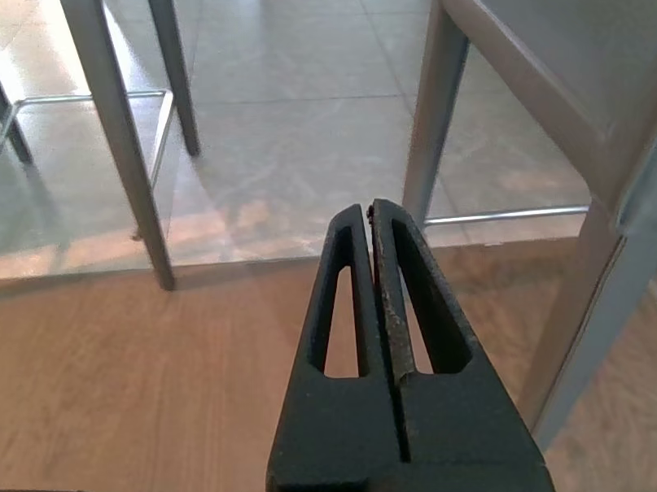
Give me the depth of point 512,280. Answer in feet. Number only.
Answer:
3.3
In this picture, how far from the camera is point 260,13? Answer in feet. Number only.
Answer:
6.2
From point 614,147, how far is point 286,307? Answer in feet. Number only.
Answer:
2.3
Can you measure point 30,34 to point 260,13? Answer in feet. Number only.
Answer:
2.6
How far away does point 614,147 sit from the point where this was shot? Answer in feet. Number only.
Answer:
1.0
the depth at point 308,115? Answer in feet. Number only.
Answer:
4.6
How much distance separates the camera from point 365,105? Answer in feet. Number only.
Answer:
4.8
